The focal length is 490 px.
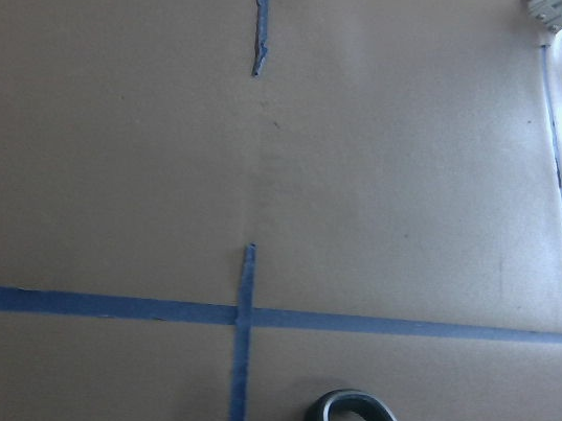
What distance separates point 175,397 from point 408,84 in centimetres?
29.9

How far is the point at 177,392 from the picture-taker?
229 mm

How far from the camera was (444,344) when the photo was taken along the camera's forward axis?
35.0 centimetres

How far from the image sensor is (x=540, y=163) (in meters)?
0.510

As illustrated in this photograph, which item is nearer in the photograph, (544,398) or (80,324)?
(80,324)

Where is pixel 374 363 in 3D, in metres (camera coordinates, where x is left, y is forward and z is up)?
(-0.059, 0.305, -0.096)

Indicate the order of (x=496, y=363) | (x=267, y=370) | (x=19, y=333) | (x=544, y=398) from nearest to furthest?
(x=19, y=333) → (x=267, y=370) → (x=496, y=363) → (x=544, y=398)

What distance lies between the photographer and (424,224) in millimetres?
368

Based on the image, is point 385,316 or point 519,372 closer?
point 385,316

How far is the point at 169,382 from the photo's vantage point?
0.746ft

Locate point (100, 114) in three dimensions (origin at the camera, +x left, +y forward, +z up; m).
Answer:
(0.087, 0.238, 0.047)

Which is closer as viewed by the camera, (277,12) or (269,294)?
(269,294)

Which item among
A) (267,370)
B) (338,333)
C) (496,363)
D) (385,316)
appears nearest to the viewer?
(267,370)

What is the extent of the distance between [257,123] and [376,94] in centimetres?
12.0

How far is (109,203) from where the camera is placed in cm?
23.0

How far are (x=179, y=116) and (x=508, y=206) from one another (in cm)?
32.8

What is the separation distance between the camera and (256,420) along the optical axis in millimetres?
249

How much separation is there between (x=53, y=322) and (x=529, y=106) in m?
0.512

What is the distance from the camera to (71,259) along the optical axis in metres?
0.215

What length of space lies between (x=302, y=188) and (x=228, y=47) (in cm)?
9.7

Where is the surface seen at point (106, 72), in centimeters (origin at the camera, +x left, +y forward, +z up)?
(8.7, 24.4, 6.9)

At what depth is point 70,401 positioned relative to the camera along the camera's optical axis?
0.202 meters

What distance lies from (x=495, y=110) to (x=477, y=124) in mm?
44
